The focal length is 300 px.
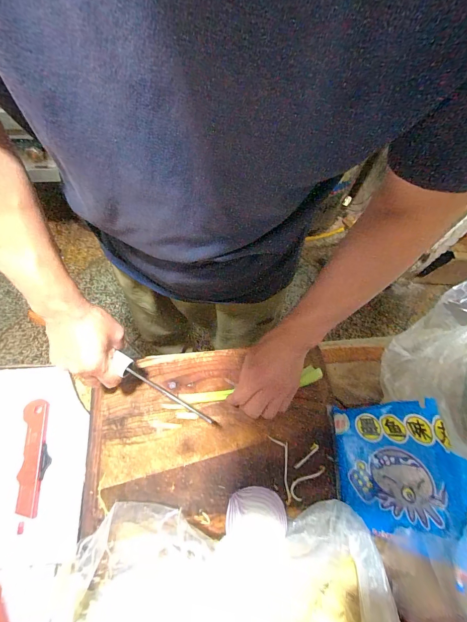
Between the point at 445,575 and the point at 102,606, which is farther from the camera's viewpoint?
the point at 102,606

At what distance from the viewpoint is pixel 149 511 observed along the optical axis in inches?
15.76

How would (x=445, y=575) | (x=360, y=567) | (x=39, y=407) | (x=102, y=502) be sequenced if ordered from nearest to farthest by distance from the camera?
1. (x=445, y=575)
2. (x=360, y=567)
3. (x=102, y=502)
4. (x=39, y=407)

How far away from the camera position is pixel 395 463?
1.330 feet

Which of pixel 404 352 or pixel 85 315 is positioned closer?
pixel 85 315

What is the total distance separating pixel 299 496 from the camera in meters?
0.452

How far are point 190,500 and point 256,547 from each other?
107 millimetres

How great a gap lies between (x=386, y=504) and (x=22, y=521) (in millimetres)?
494

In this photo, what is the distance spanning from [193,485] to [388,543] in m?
0.257

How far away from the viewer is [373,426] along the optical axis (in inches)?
16.78

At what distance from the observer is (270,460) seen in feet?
1.550

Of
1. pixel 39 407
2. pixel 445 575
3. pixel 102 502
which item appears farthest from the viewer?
pixel 39 407

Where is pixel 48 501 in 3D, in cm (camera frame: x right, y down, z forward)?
(-27.7, 28.1, 44.7)

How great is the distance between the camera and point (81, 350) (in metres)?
0.367

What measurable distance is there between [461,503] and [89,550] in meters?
0.443

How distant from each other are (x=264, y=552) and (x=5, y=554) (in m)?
0.354

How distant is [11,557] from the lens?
41.3cm

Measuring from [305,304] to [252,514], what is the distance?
0.937 ft

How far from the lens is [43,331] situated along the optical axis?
1343mm

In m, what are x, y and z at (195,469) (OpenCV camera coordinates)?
(-0.059, 0.237, 0.459)

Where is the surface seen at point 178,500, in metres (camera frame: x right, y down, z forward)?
(-0.080, 0.271, 0.440)

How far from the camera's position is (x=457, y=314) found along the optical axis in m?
0.502

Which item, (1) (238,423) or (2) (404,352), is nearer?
(2) (404,352)
